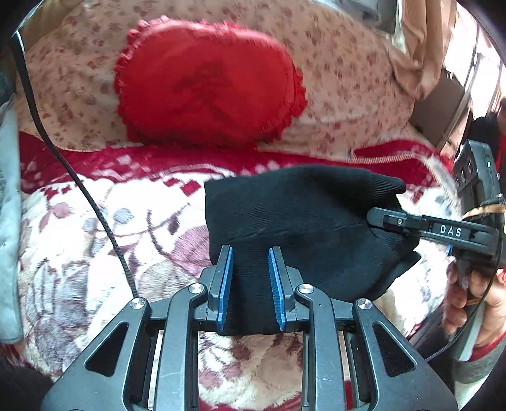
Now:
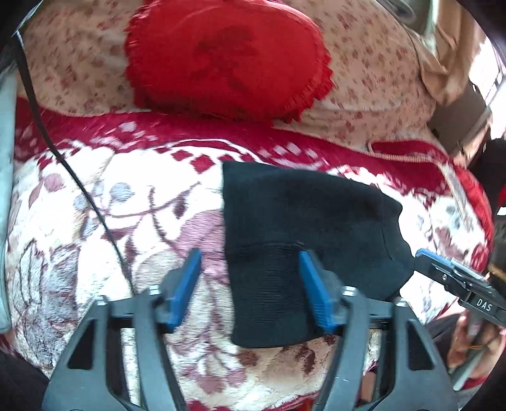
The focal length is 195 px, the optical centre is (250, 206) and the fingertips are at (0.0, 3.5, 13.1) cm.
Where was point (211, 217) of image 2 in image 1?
[200, 231]
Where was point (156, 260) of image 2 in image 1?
[155, 269]
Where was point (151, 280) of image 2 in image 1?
[151, 286]
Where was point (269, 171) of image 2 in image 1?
[245, 181]
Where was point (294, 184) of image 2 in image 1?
[268, 187]
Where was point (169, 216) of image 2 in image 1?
[165, 233]
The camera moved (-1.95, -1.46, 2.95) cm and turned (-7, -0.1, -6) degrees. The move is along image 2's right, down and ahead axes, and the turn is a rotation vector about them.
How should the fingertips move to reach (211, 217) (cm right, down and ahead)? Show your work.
In image 1: (200, 231)
Lens distortion: small
With the camera's turn undone = (200, 231) rotated by (7, 0.1, 6) degrees = (200, 202)
Parallax in y = 202 - 217 = -15 px
Pixels from centre = 202 - 206 = -4 px
Depth = (focal length * move down - pixels from centre * move ahead) / parallax = (195 * (-1.46) - (-4) * 2.95) / (-15) = (-284.7 - (-11.8)) / (-15) = -272.9 / (-15) = 18.2 cm
Right of the camera = (x - centre x) * depth / focal length = (211 - 250) * 18.2 / 195 = -3.6 cm
Down from the camera = (y - centre y) * depth / focal length = (217 - 206) * 18.2 / 195 = 1.0 cm
Offset = (right, down, depth) - fingertips = (-3.6, 1.0, 18.2) - (0.0, 3.5, 13.1) = (-3.6, -2.5, 5.1) cm
Would the fingertips close on that exact spot? no
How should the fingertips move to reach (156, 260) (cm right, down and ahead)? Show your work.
In image 1: (155, 269)
Lens distortion: noticeable, but triangulation still works here
With the camera's turn undone = (155, 269) rotated by (7, 0.1, 6) degrees = (153, 234)
Parallax in y = 234 - 260 = -26 px
Pixels from centre = 234 - 206 = 28 px
Depth = (focal length * move down - pixels from centre * move ahead) / parallax = (195 * (-1.46) - 28 * 2.95) / (-26) = (-284.7 - 82.6) / (-26) = -367.3 / (-26) = 14.1 cm
Right of the camera: about -7.6 cm
Down from the camera: about 4.4 cm
Offset = (right, down, depth) - fingertips = (-7.6, 4.4, 14.1) - (0.0, 3.5, 13.1) = (-7.6, 0.9, 1.0) cm
Would the fingertips close on that exact spot? no
